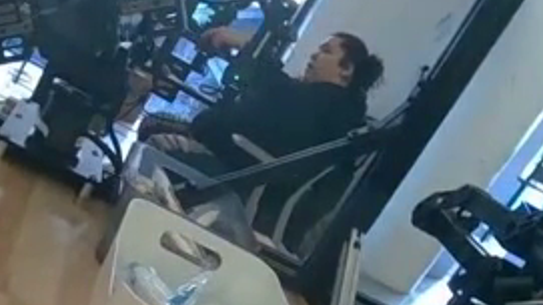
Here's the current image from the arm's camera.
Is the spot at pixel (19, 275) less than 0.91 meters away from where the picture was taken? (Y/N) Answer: Y
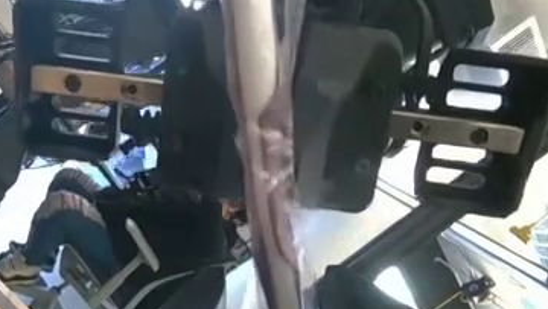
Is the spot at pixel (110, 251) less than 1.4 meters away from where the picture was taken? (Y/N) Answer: N
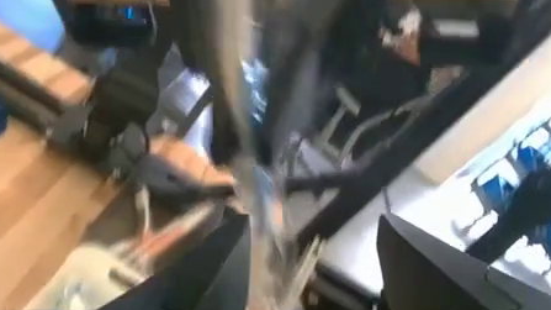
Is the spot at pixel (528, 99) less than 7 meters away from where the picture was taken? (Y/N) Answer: Y
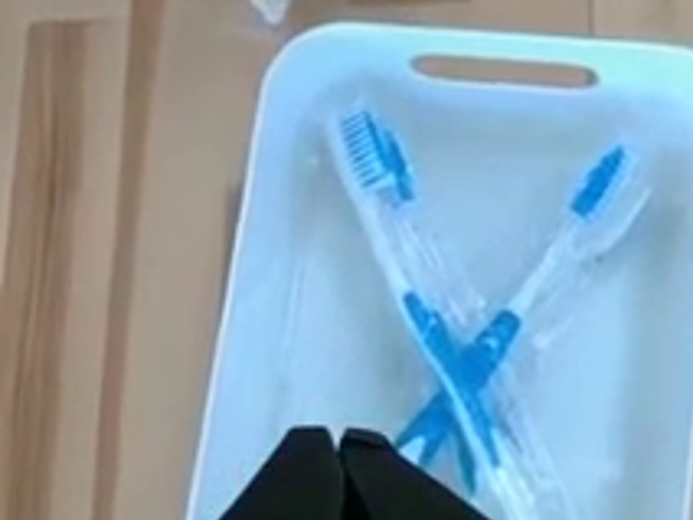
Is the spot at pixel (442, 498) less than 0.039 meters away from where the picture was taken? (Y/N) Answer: N
